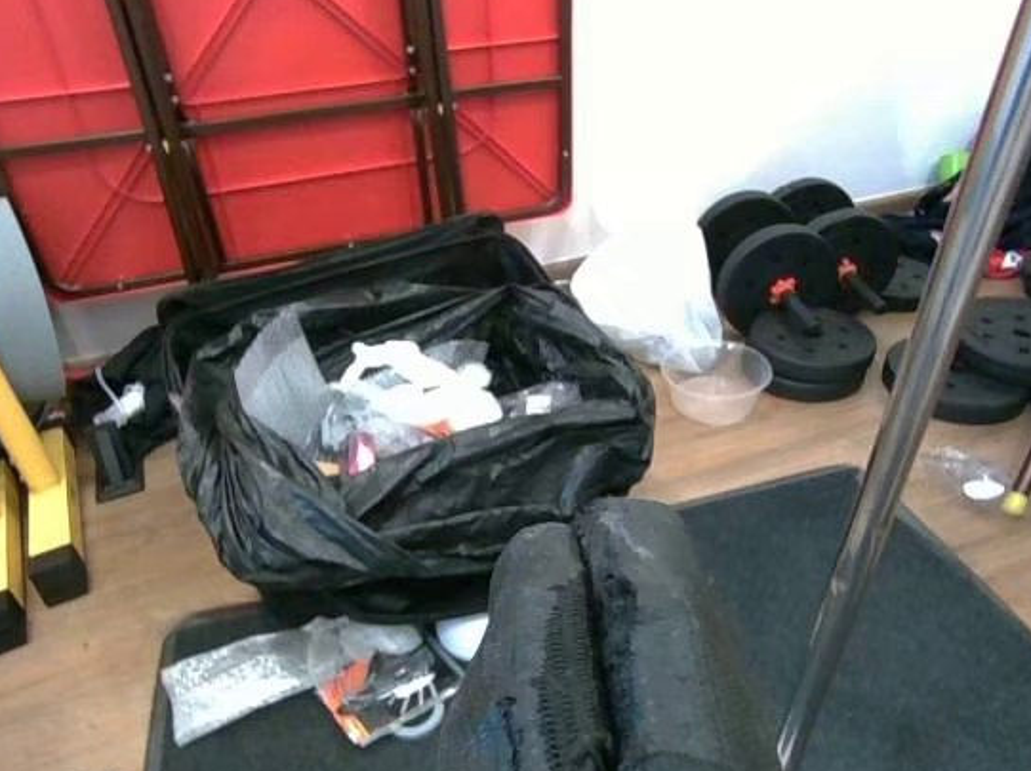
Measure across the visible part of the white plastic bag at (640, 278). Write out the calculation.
Real span ≈ 22.6 cm
Edges: (630, 229), (658, 361)
Span in the image = sqrt((658 - 630)^2 + (361 - 229)^2) = 135 px
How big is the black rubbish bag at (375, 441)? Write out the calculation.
Real span ≈ 49.2 cm
Edges: (187, 490), (639, 373)
Span in the image = sqrt((639 - 187)^2 + (490 - 373)^2) = 467 px
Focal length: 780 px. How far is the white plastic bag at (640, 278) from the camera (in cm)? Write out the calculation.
Distance from the camera = focal length * real span / span in the image = 780 * 22.6 / 135 = 130.6 cm
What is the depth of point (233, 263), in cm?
120.3
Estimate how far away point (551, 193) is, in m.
1.36
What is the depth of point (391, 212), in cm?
126.5
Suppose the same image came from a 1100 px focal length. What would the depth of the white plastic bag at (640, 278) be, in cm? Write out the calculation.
Distance from the camera = focal length * real span / span in the image = 1100 * 22.6 / 135 = 184.1 cm
